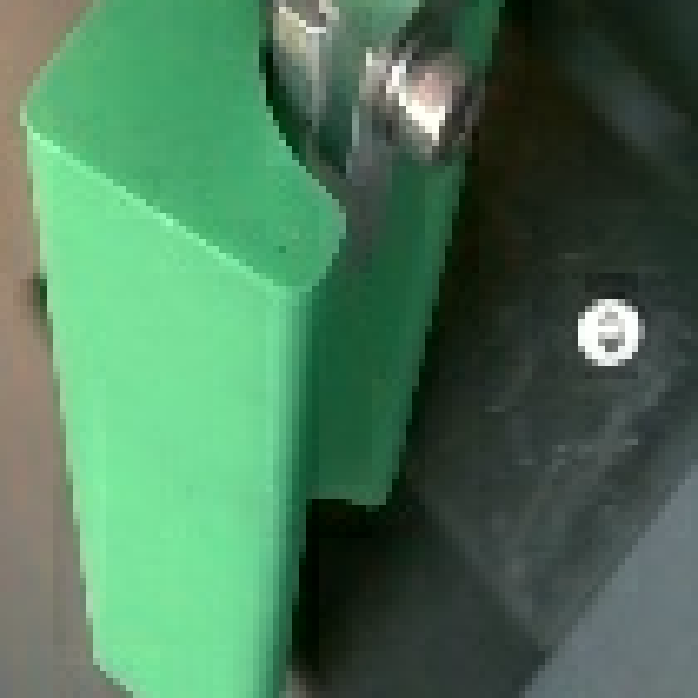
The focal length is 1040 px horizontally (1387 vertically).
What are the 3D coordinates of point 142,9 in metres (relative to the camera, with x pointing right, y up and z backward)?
(-0.025, 0.030, -0.122)

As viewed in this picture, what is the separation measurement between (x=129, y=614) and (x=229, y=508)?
42 millimetres

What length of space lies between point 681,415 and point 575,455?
0.02m

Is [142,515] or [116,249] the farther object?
[142,515]

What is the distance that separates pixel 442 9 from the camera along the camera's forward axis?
0.376 ft

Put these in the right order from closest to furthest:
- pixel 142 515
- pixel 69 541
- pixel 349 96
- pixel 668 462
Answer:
1. pixel 349 96
2. pixel 142 515
3. pixel 668 462
4. pixel 69 541

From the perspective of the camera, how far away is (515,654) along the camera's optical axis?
0.700 feet

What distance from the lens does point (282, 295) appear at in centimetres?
11.1

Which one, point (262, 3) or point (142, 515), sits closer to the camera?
point (262, 3)

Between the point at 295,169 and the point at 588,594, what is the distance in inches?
4.73

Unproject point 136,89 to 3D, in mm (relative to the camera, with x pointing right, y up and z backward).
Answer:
(-25, 22, -118)

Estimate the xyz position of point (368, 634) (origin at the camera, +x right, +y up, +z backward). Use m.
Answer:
(0.004, -0.043, -0.209)

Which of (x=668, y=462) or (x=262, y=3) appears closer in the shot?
(x=262, y=3)

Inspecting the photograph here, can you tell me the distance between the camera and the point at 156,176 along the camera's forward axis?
0.11m

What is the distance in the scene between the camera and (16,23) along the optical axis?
269mm

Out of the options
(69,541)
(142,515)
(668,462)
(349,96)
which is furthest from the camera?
(69,541)

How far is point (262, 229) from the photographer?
11.2 cm

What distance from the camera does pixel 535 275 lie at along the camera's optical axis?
21.1 centimetres

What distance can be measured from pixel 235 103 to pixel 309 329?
0.070ft

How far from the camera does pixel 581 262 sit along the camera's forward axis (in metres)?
0.21

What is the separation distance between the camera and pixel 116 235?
4.62 inches

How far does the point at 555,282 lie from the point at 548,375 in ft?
0.04

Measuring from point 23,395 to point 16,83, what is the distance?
0.209ft
